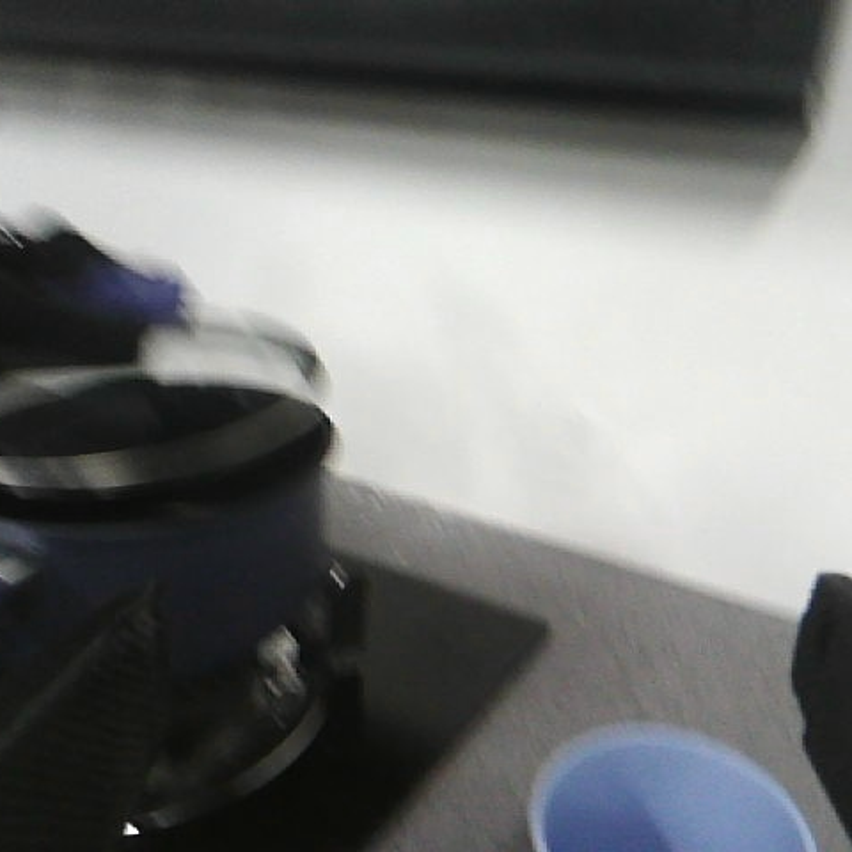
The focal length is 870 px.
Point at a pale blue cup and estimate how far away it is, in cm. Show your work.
Position in the image: (671, 799)
Endpoints: (533, 788), (783, 788)
Apparent span = 783 − 533 = 250 px
Real span ≈ 8.2 cm
Distance = focal length × real span / apparent span = 870 × 8.2 / 250 = 28.5 cm
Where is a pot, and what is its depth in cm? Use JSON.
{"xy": [149, 515], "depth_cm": 33.2}
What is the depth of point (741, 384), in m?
0.536
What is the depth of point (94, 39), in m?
0.603
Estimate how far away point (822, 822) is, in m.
0.402
